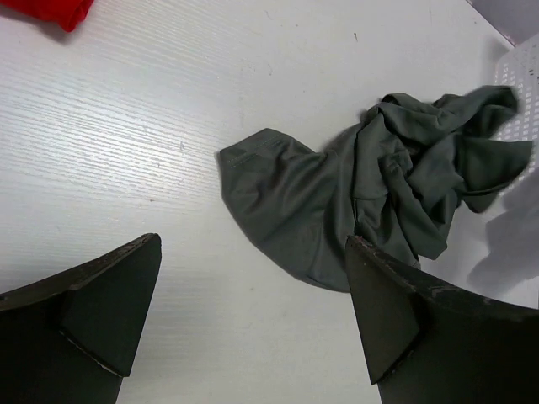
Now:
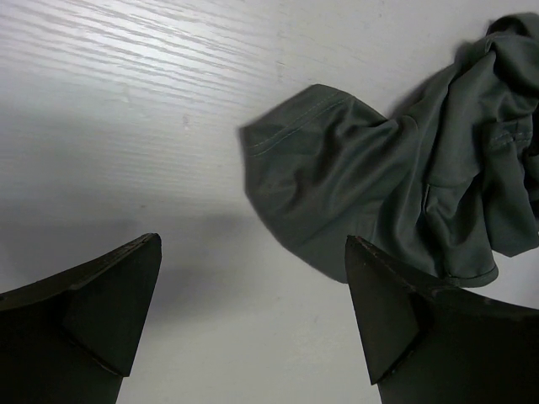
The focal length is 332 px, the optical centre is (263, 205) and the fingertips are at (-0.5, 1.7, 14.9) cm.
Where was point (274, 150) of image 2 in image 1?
[241, 167]
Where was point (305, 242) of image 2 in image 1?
[268, 239]
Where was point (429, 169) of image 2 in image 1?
[353, 188]
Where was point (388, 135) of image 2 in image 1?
[318, 160]
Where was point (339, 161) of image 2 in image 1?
[287, 174]
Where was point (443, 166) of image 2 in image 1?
[362, 184]
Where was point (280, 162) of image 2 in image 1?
[245, 176]
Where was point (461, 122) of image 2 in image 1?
[369, 157]
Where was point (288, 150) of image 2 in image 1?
[251, 168]
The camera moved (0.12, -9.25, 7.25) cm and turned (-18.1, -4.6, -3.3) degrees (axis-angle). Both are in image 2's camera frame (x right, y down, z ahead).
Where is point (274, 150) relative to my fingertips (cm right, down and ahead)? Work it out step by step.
In image 1: (241, 167)
Lens distortion: small
Without the rotation = (241, 167) rotated by (18.1, 4.6, 3.3) degrees = (273, 52)
Parallax in y = 52 - 150 = -98 px
Pixels from centre = 52 - 205 = -153 px
Depth = (focal length * move down - pixels from centre * move ahead) / parallax = (332 * (-9.25) - (-153) * 7.25) / (-98) = (-3071 - (-1109.25)) / (-98) = -1961.75 / (-98) = 20.0 cm
Right of the camera = (x - centre x) * depth / focal length = (274 - 263) * 20.0 / 332 = 0.7 cm
Down from the camera = (y - centre y) * depth / focal length = (150 - 205) * 20.0 / 332 = -3.3 cm
Offset = (right, down, depth) - fingertips = (0.7, -3.3, 20.0) - (-0.5, 1.7, 14.9) = (1.2, -5.0, 5.1) cm
Between the fingers? no
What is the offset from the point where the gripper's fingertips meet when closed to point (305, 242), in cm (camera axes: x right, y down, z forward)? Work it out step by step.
In image 1: (268, 239)
Lens distortion: small
Without the rotation = (268, 239) rotated by (18.1, 4.6, 3.3) degrees = (296, 134)
Parallax in y = 134 - 242 = -108 px
Pixels from centre = 134 - 205 = -71 px
Depth = (focal length * move down - pixels from centre * move ahead) / parallax = (332 * (-9.25) - (-71) * 7.25) / (-108) = (-3071 - (-514.75)) / (-108) = -2556.25 / (-108) = 23.7 cm
Right of the camera = (x - centre x) * depth / focal length = (305 - 263) * 23.7 / 332 = 3.0 cm
Down from the camera = (y - centre y) * depth / focal length = (242 - 205) * 23.7 / 332 = 2.6 cm
Offset = (right, down, depth) - fingertips = (3.0, 2.6, 23.7) - (-0.5, 1.7, 14.9) = (3.5, 0.9, 8.8) cm
Between the fingers? no
